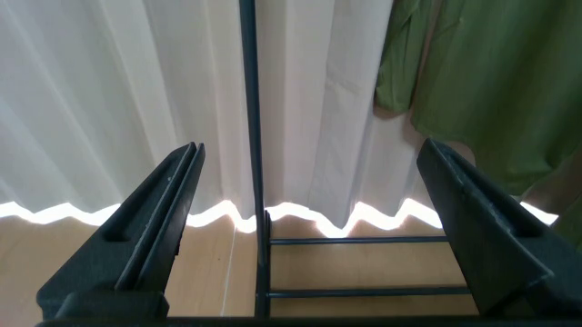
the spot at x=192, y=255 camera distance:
35.7 in
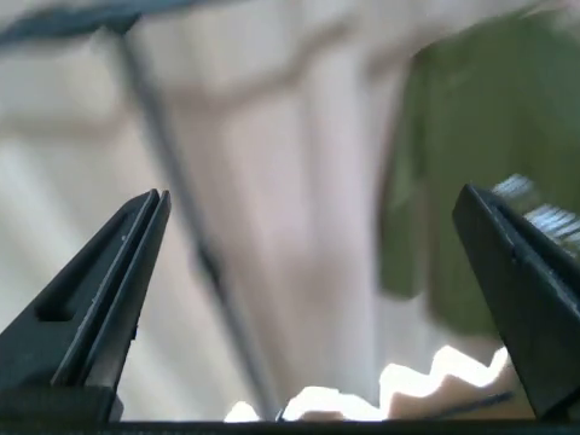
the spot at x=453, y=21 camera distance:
20.9 in
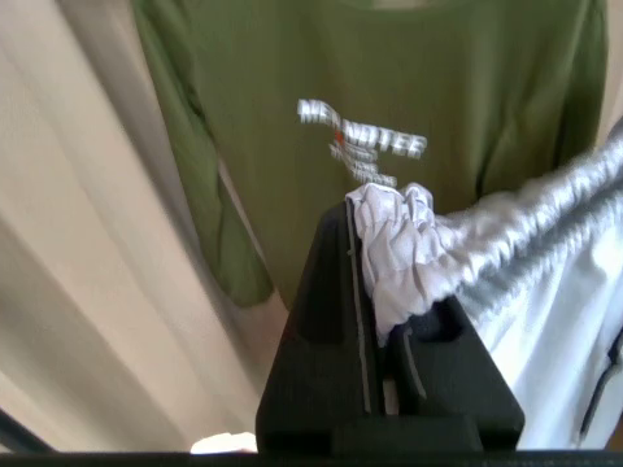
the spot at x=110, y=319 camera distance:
27.2 in
